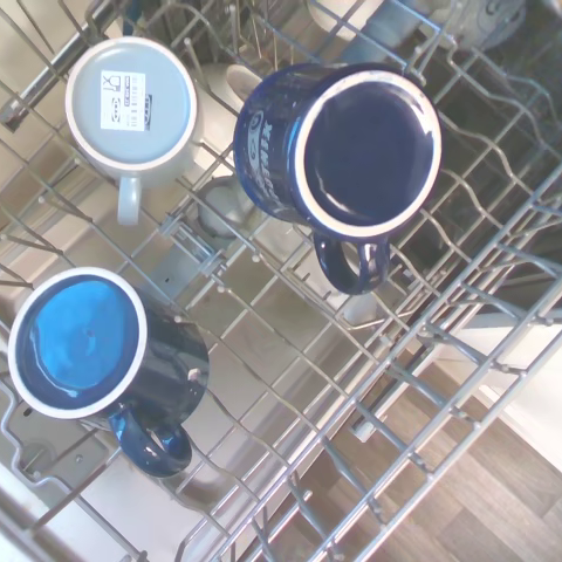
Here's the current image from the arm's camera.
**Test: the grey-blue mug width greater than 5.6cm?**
Yes

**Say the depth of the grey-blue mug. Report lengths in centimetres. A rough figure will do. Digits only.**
41

